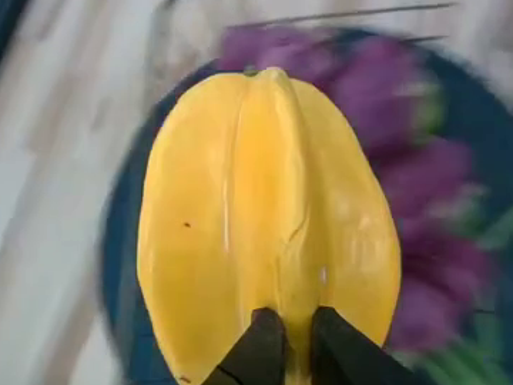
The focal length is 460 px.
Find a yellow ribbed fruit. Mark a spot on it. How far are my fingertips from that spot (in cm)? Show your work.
Where the fingertips would meet: pixel (290, 332), depth ~ 11.0 cm
Yellow ribbed fruit: pixel (267, 231), depth ~ 10.9 cm
Forward = object depth - fingertip depth = 10.9 - 11.0 = -0.1 cm
Right of the fingertips ~ -0.6 cm
Down from the fingertips ~ -2.4 cm
Total distance = sqrt(forward**2 + right**2 + down**2) = sqrt((-0.1)**2 + (-0.6)**2 + (-2.4)**2) = 2.5 cm
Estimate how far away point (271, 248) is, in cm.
10.7
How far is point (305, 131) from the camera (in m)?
0.113
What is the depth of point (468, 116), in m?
0.361
